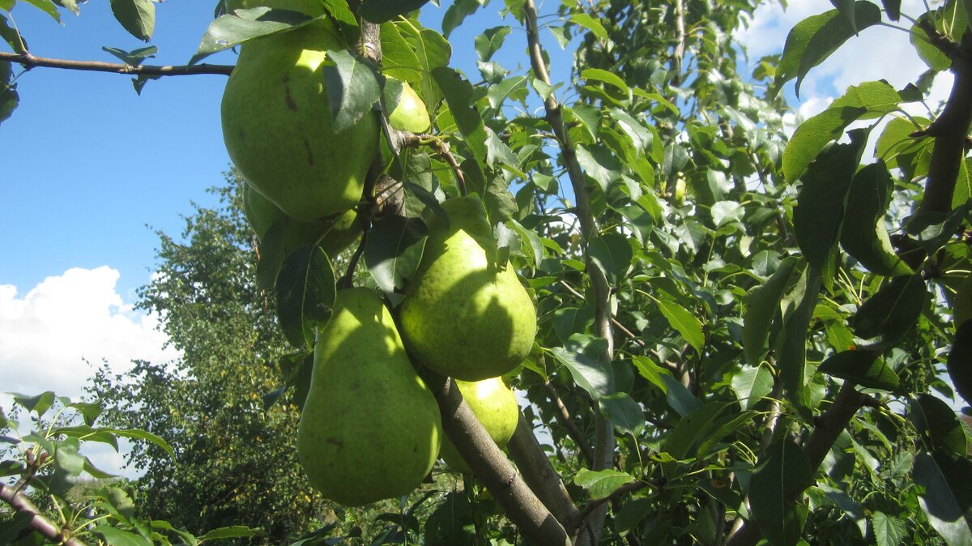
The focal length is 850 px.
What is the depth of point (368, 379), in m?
0.39
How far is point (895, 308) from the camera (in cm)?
42.2
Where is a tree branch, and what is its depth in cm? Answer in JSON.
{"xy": [495, 469], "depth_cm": 43.3}
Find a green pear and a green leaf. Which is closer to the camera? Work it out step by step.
Green pear: at (365, 408), depth ≈ 38.3 cm
Green leaf: at (798, 337), depth ≈ 44.0 cm
Comparison: 38.3 < 44.0
Closer to the camera: green pear
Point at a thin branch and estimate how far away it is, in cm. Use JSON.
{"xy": [541, 474], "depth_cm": 52.1}
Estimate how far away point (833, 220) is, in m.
0.41
